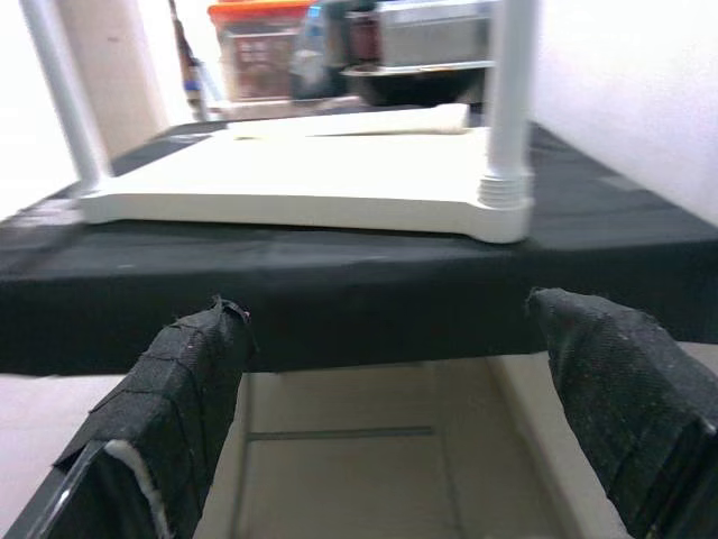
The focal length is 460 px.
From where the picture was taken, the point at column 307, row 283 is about 413 mm away.
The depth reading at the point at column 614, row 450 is 75 mm.
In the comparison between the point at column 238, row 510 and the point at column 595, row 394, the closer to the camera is the point at column 595, row 394.
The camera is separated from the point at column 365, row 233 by 465 mm.
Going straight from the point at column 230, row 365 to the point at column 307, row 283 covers 322 mm.
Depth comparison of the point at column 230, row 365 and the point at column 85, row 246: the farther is the point at column 85, row 246.
